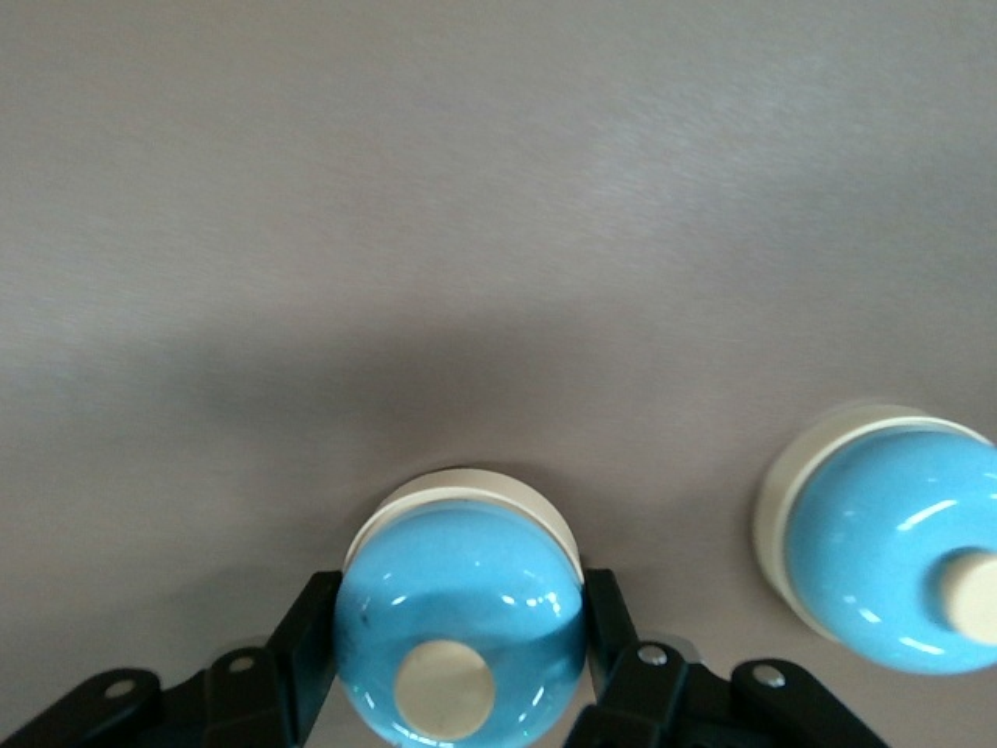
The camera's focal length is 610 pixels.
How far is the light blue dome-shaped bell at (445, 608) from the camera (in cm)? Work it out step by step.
Real size ≈ 5.3 cm
Edges: (335, 608), (581, 608)
Size in the image = 581 − 335 = 246 px
Distance from the camera = focal length × real size / size in the image = 610 × 5.3 / 246 = 13.1 cm
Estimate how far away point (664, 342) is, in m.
0.152
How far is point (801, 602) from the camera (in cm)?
14.4
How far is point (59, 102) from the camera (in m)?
0.144
